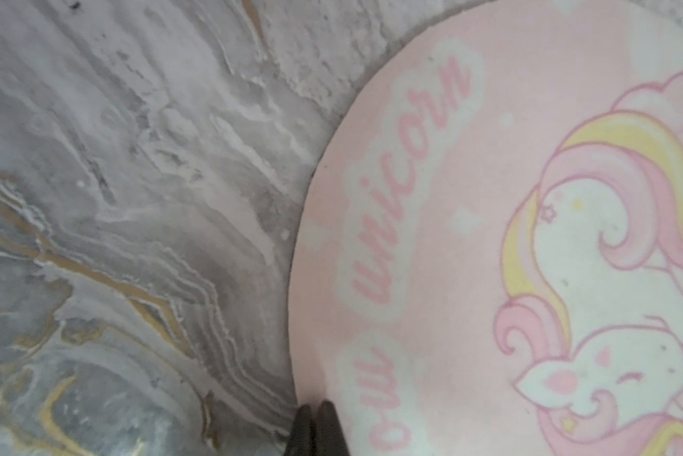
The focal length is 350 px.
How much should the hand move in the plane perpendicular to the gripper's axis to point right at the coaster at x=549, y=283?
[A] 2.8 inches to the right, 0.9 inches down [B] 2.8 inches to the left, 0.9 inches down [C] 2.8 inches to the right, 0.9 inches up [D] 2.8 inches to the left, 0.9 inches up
C
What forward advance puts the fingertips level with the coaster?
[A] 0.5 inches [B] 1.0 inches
B
